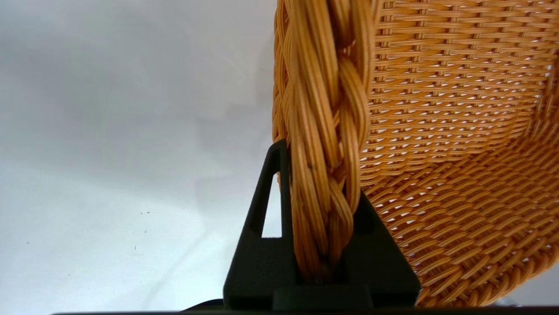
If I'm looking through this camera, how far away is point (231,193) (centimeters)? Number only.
25.4
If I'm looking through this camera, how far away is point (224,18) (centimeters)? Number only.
17.9
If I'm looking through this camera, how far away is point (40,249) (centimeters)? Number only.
18.6
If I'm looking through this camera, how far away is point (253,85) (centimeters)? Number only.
21.4
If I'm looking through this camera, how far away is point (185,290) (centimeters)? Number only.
28.4
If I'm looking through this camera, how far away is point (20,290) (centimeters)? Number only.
19.2
